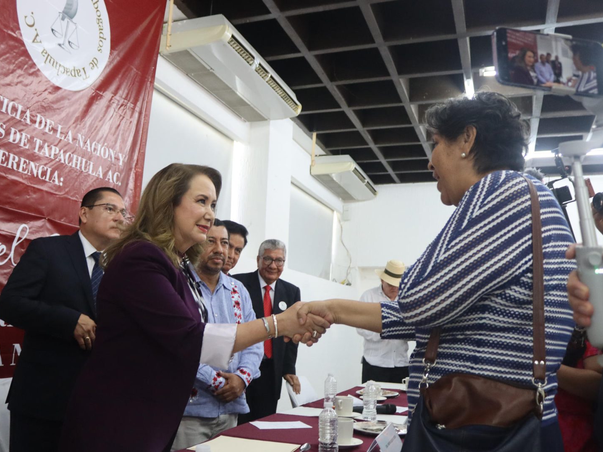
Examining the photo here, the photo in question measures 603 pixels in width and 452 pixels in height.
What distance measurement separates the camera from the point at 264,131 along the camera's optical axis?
5.29 m

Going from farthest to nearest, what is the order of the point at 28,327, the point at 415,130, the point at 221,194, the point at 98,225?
1. the point at 415,130
2. the point at 221,194
3. the point at 98,225
4. the point at 28,327

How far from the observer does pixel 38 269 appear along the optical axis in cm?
207

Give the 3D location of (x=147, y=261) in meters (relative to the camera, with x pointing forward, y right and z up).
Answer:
(1.49, -0.44, -0.10)

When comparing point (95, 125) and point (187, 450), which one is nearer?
point (187, 450)

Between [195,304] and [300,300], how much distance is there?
2735 millimetres

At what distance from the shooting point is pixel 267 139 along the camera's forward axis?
527 cm

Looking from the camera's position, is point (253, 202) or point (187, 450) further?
point (253, 202)

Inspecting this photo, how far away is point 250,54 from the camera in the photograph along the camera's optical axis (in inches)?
151

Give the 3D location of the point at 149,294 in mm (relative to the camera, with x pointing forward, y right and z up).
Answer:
(1447, -422, -190)

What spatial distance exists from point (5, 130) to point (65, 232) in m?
0.54

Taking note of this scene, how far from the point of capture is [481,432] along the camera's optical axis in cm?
99

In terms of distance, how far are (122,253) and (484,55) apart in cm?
411

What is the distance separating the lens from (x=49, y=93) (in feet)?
7.81

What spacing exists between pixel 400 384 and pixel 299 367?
183 cm

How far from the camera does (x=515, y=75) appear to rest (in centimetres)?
69

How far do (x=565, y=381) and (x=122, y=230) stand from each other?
1.53 metres

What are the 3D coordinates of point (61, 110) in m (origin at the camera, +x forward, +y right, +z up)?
(2.45, -1.13, 0.54)

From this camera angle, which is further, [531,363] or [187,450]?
[187,450]

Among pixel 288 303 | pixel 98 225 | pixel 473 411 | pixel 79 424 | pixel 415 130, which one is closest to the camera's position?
pixel 473 411

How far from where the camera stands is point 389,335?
1.36 metres

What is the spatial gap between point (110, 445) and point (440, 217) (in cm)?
718

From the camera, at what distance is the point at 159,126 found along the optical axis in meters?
4.04
